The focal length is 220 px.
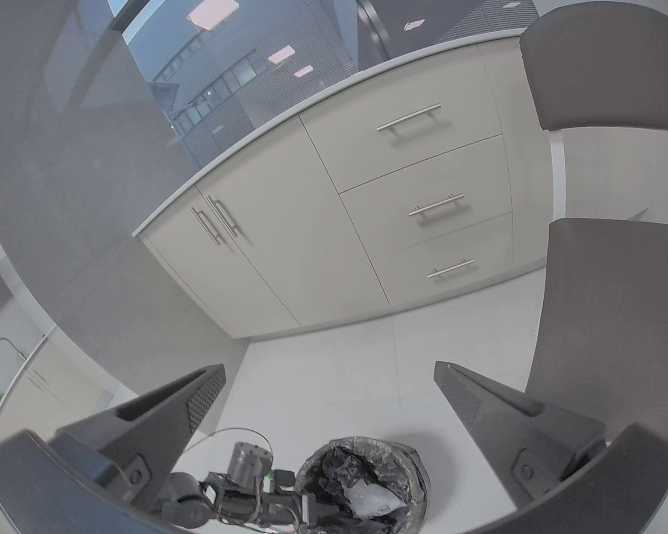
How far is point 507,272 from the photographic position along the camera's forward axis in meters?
0.696

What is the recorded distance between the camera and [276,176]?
537 mm

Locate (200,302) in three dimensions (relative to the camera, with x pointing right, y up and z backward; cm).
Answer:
(-60.3, -16.7, -89.7)

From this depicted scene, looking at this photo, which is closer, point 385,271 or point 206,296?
point 385,271

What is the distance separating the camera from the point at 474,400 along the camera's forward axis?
0.065m

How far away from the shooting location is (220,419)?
792mm

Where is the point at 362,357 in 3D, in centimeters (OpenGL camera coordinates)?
(10.8, -33.7, -79.9)

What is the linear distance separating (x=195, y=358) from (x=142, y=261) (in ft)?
1.508

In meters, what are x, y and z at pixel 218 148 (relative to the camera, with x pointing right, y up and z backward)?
(-0.620, 0.637, -1.006)

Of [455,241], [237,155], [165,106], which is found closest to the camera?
[237,155]

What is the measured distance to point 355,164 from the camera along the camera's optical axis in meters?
0.502

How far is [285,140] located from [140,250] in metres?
0.734

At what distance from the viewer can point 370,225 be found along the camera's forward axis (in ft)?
1.965

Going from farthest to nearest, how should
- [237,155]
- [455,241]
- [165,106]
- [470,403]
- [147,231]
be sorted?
[165,106] → [147,231] → [455,241] → [237,155] → [470,403]

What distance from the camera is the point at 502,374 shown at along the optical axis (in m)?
0.514

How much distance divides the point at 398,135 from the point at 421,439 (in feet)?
2.548

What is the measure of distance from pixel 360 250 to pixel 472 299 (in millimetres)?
488

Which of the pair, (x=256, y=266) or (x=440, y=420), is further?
(x=256, y=266)

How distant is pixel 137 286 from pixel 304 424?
0.793 meters

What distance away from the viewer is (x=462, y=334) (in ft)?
2.224

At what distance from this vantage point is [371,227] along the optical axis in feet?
1.980

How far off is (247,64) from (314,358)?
1364mm

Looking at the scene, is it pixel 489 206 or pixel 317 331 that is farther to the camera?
pixel 317 331
